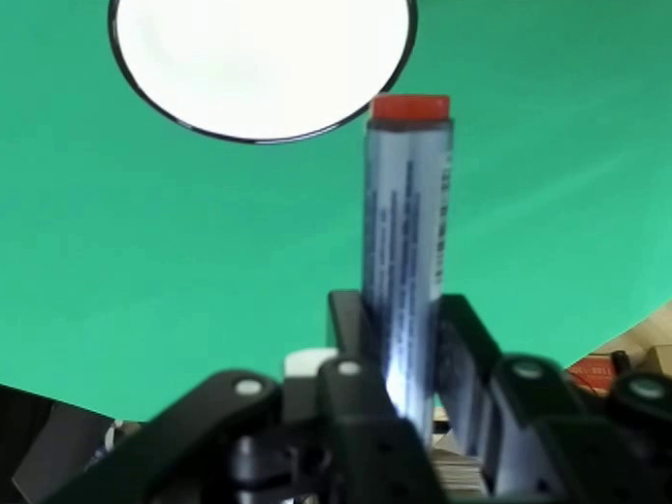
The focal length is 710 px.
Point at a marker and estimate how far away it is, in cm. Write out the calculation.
Location: (406, 228)
Edges: (363, 261), (442, 267)
Apparent size = √((442 - 363)² + (267 - 261)²) = 79 px
Physical size ≈ 1.7 cm
Depth = focal length × physical size / apparent size = 710 × 1.7 / 79 = 15.3 cm
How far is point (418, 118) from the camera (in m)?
0.144
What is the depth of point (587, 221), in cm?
45.1
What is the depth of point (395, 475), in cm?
9.2
